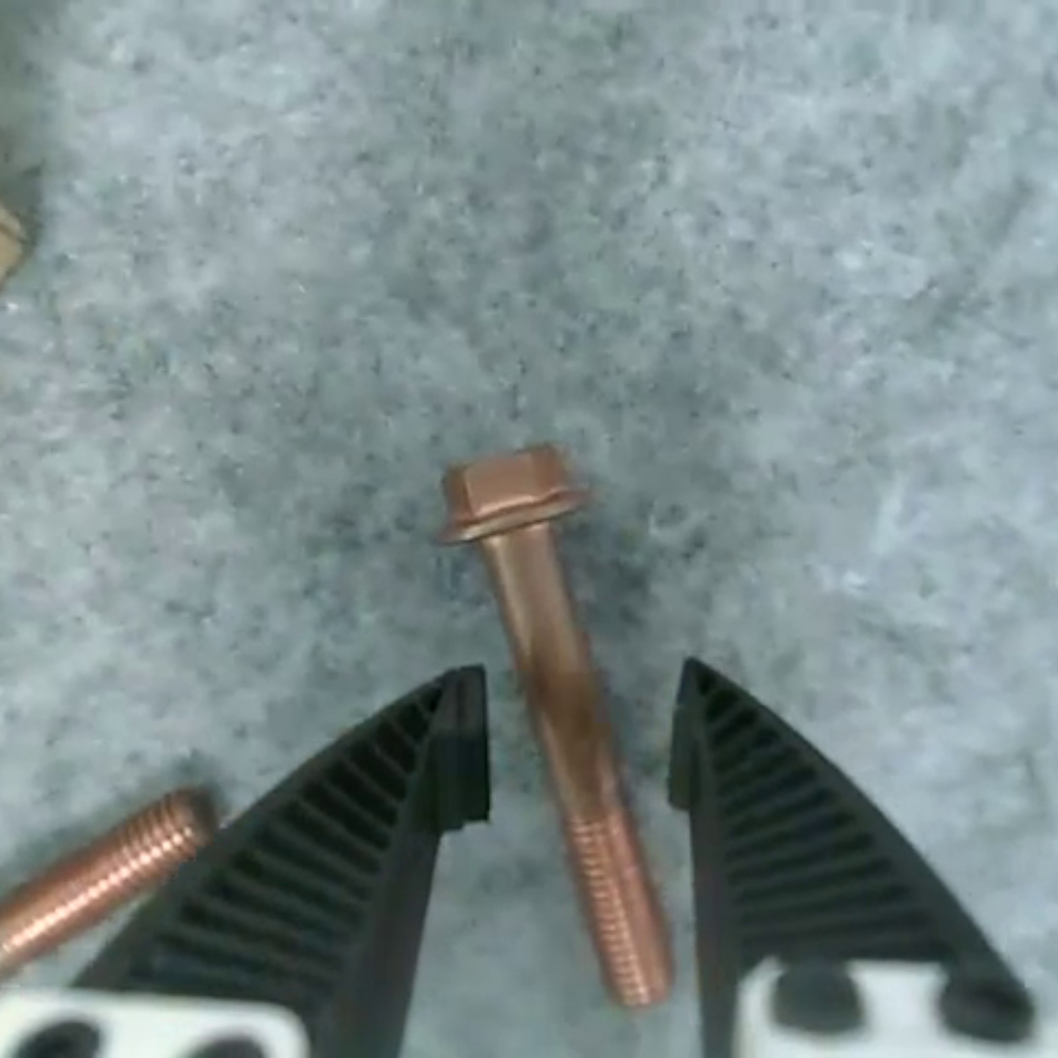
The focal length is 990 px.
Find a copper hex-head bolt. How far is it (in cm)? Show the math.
Location: (501, 497)
Edge pixels: (502, 455), (599, 964)
Size in pixels = √((599 - 502)² + (964 - 455)²) = 518 px
True size ≈ 6.9 cm
Distance from the camera = focal length × true size / size in pixels = 990 × 6.9 / 518 = 13.2 cm
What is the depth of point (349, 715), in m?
0.138
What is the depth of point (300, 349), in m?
0.140
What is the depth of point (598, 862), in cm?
13.0
